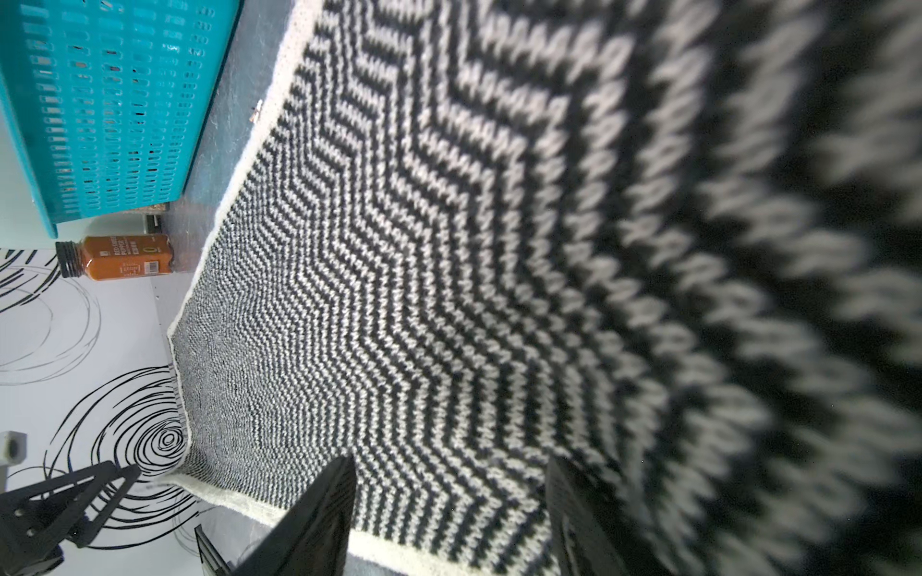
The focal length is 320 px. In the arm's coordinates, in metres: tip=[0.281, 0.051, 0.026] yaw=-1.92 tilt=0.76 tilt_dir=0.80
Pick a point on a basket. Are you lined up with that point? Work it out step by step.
Basket: at (110, 68)
Going straight down, the gripper lands at: (494, 436)
Error right in the picture ~ -0.241 m
Error up in the picture ~ 0.152 m
Picture right, in the arm's axes = (cos(yaw), sin(yaw)) = (cos(-1.92), sin(-1.92)) = (-0.342, -0.940)
Picture up, in the arm's axes = (-sin(yaw), cos(yaw)) = (0.940, -0.342)
Move = error right * picture right + error up * picture up = -0.241 * (-0.342, -0.940) + 0.152 * (0.940, -0.342) = (0.225, 0.175) m
New position = tip + move = (0.281, 0.051) + (0.225, 0.175) = (0.506, 0.226) m
Length of the move = sqrt(0.225**2 + 0.175**2) = 0.285 m
Lined up (within 0.02 m)? 0.285 >= 0.02, so no
